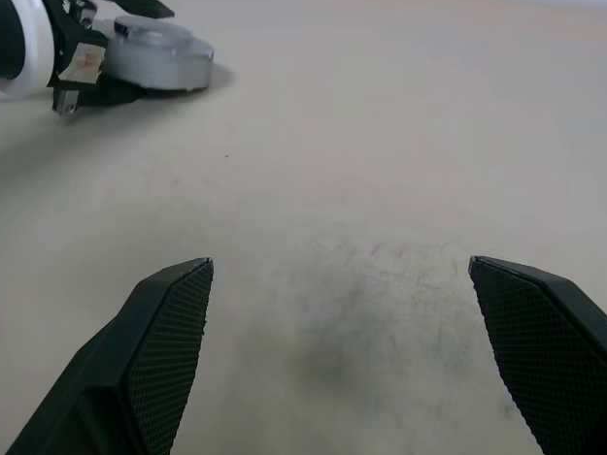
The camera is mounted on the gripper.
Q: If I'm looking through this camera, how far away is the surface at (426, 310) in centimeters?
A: In this image, the depth of the surface at (426, 310) is roughly 15 cm.
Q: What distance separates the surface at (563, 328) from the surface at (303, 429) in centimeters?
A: The real-world distance between the surface at (563, 328) and the surface at (303, 429) is approximately 8 cm.
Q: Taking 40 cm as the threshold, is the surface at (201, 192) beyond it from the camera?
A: No.
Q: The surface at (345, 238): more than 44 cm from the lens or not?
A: No.
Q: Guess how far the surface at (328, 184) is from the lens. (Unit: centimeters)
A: The range from the camera to the surface at (328, 184) is 20 cm.
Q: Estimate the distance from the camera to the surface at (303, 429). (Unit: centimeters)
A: Looking through the camera, the surface at (303, 429) is about 12 cm away.
